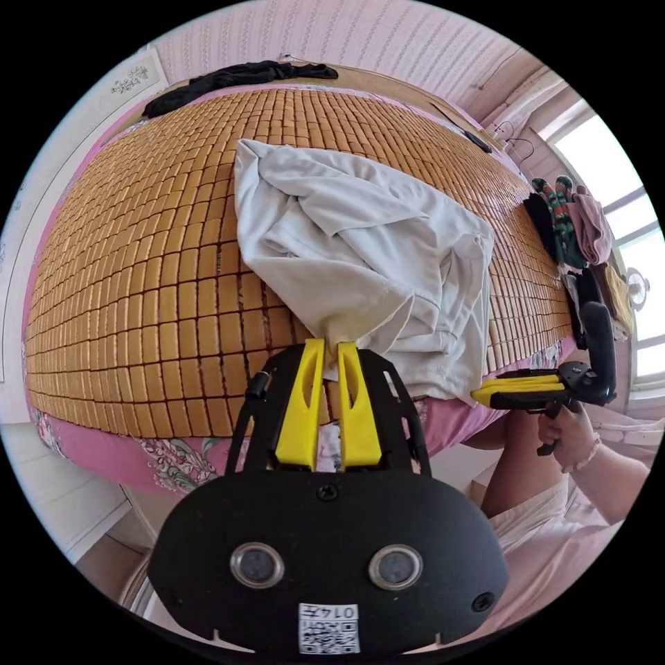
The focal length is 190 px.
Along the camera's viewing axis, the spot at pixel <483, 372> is twenty-four centimetres out.
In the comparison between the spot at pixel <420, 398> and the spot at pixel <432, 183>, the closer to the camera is the spot at pixel <420, 398>.
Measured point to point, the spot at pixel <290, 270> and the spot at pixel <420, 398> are twenty centimetres apart.
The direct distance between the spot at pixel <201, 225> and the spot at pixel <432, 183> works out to forty centimetres.
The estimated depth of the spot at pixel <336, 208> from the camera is eighteen centimetres.
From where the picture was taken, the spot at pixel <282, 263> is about fifteen centimetres away.
